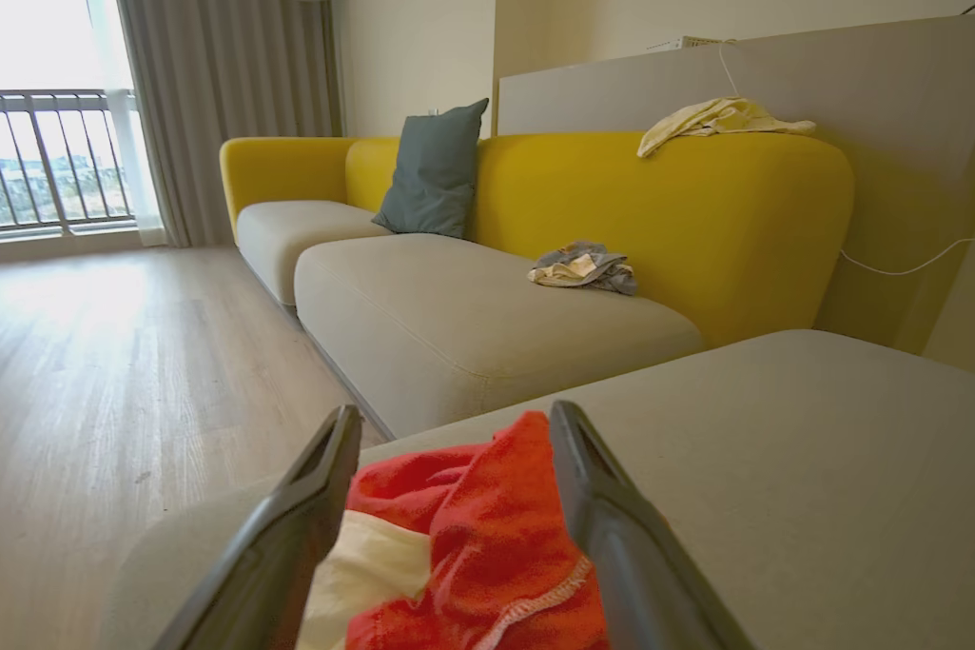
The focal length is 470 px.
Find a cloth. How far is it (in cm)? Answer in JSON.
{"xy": [580, 265], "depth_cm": 94.8}
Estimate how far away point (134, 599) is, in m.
0.347
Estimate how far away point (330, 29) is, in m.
3.023
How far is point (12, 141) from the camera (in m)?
2.508
